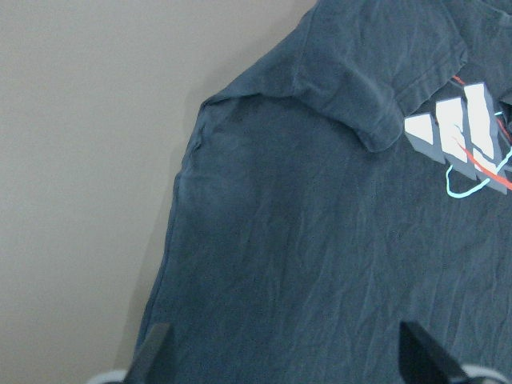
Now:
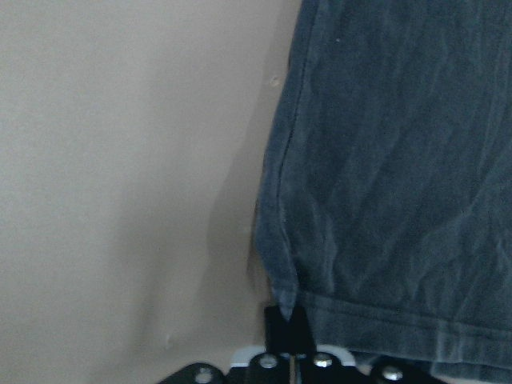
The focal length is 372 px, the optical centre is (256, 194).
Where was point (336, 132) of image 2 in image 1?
out of view
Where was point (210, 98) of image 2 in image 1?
out of view
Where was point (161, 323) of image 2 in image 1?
out of view
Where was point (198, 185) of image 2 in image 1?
out of view
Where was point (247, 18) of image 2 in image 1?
out of view
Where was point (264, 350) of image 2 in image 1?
on the gripper
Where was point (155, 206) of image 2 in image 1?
out of view
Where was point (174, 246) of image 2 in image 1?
out of view
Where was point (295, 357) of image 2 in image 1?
on the gripper
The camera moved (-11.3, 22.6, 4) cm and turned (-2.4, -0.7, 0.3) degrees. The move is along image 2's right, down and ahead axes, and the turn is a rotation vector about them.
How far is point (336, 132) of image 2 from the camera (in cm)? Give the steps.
Same point in image 1: out of view, so can't triangulate
Estimated depth ~ 19.6 cm
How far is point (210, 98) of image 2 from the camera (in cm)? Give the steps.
Same point in image 1: out of view, so can't triangulate
Estimated depth ~ 17.1 cm
